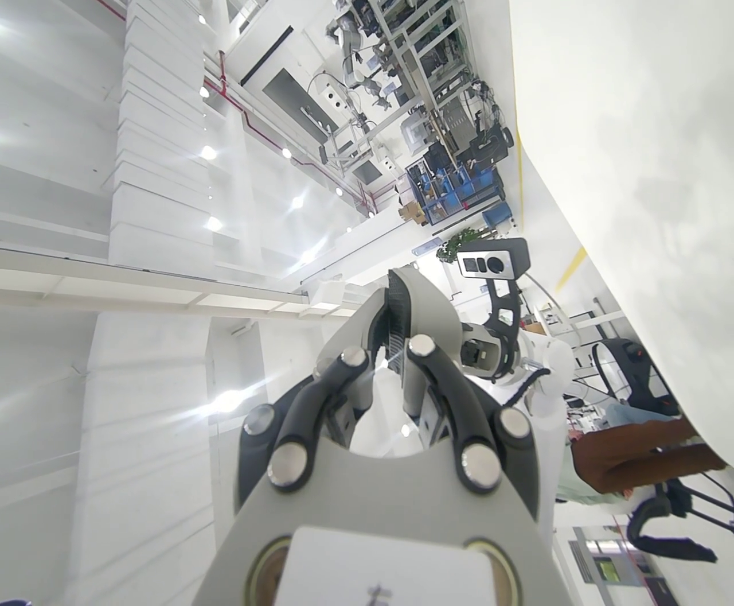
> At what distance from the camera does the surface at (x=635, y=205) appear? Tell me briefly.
0.8 ft from the camera.
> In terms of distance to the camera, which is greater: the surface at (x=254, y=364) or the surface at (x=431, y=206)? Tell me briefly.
Looks like the surface at (x=431, y=206).
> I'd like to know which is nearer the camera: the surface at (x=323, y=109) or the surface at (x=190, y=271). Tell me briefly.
The surface at (x=190, y=271) sits closer.
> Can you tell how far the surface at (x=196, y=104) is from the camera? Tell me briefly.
Roughly 14.4 ft from the viewpoint.
